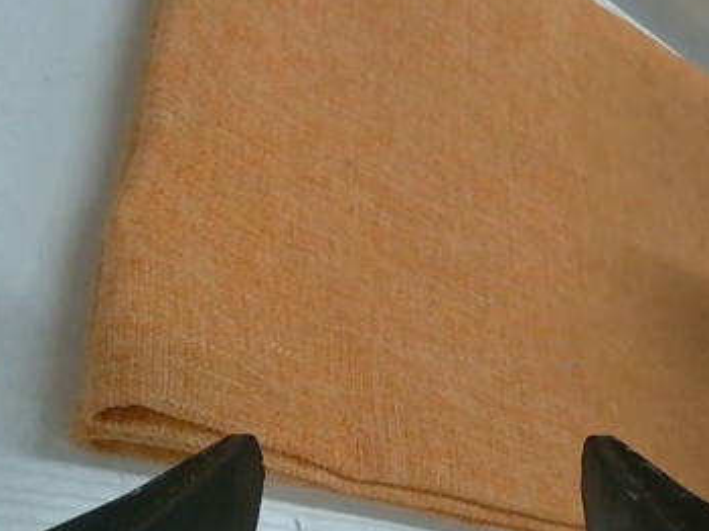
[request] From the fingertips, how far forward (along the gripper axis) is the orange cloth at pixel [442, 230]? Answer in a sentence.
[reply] Along the tool axis, the orange cloth sits beyond the tool tip by 189 mm.
